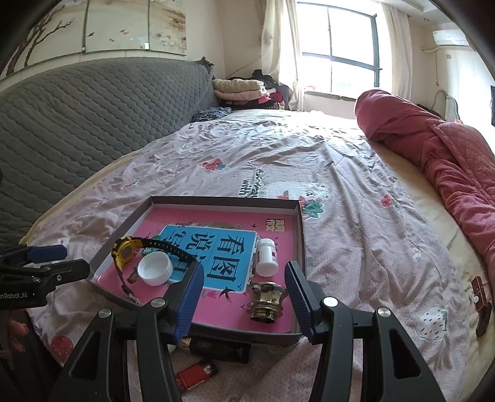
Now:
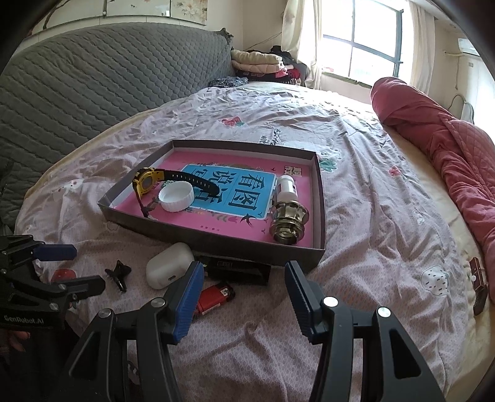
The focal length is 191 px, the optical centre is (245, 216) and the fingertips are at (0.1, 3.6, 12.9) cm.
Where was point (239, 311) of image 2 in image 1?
[223, 385]
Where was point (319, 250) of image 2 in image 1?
[296, 335]
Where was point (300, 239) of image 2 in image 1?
[279, 317]
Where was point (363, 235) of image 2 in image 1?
[350, 297]
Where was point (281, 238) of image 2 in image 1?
[258, 321]
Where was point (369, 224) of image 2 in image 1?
[358, 279]
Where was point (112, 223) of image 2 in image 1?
[98, 294]
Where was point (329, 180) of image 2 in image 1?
[315, 229]
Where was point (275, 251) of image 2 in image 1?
[251, 336]
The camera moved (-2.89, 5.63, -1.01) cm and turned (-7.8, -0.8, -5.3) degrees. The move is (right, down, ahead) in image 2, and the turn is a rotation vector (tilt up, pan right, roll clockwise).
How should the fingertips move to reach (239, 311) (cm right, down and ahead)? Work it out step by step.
In image 1: (223, 385)
Lens distortion: too large to triangulate
Depth by eye ≈ 16.2 cm
Right of the camera ≈ -0.5 cm
Down from the camera ≈ 8.8 cm
From the fingertips = (right, down, depth) - fingertips = (-0.5, 8.8, 16.2) - (0.1, 3.6, 12.9) = (-0.6, 5.2, 3.3) cm
Is that point where the fingertips would close? no
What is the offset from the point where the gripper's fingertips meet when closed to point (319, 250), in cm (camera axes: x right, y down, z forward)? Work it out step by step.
In image 1: (296, 335)
Lens distortion: too large to triangulate
Depth by eye ≈ 16.0 cm
Right of the camera ≈ 6.6 cm
Down from the camera ≈ 3.0 cm
From the fingertips = (right, down, depth) - fingertips = (6.6, 3.0, 16.0) - (0.1, 3.6, 12.9) = (6.5, -0.6, 3.1) cm
Is that point where the fingertips would close? no
